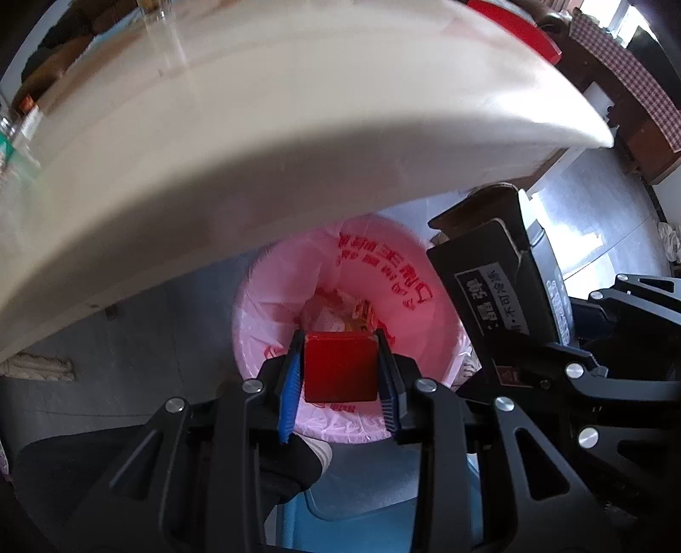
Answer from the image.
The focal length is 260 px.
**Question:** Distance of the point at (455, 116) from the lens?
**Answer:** 10.8 cm.

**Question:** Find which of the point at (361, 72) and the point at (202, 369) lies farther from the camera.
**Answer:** The point at (202, 369).

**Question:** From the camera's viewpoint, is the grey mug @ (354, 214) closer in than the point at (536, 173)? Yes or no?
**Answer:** Not in the image.

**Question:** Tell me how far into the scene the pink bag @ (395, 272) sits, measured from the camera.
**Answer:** 36.5 cm.

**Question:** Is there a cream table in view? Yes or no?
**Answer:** Yes.

